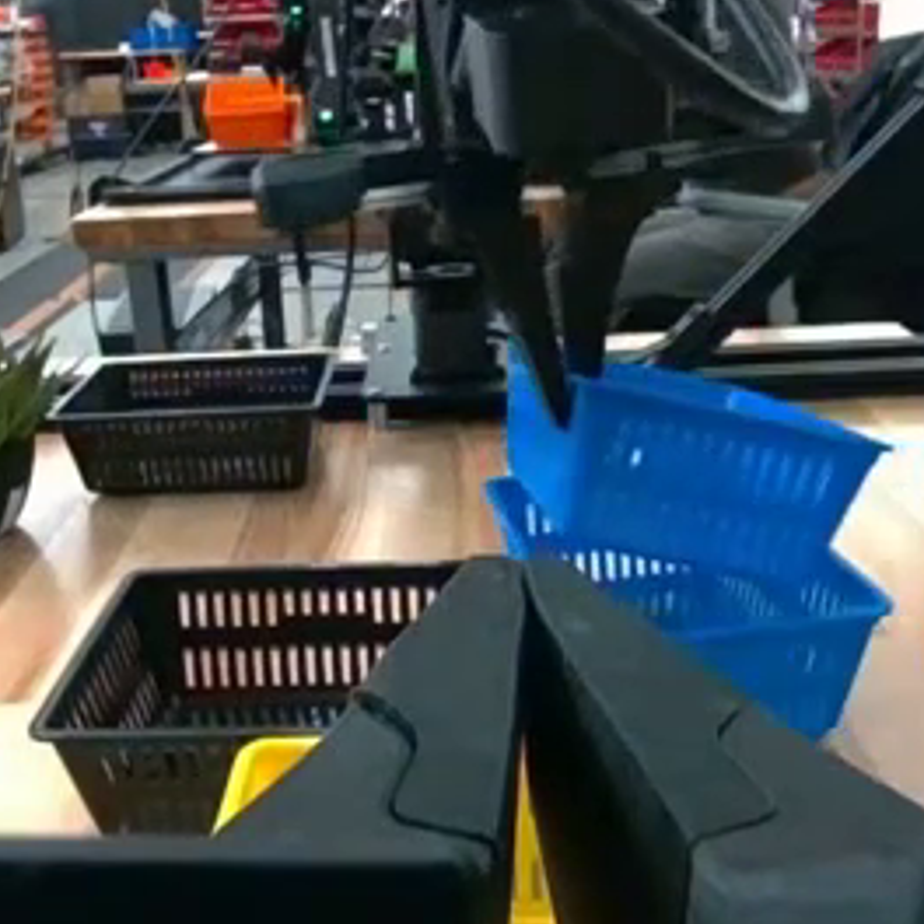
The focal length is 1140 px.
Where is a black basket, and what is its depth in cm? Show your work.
Position in the image: (187, 425)
Edge pixels: (61, 429), (313, 420)
Span in the image = √((313 − 61)² + (429 − 420)²) = 252 px
Physical span ≈ 14.1 cm
Distance = focal length × physical span ÷ span in the image = 1140 × 14.1 ÷ 252 = 63.8 cm
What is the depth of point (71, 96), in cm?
445.9
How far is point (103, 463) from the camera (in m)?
0.646
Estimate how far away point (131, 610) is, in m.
0.432
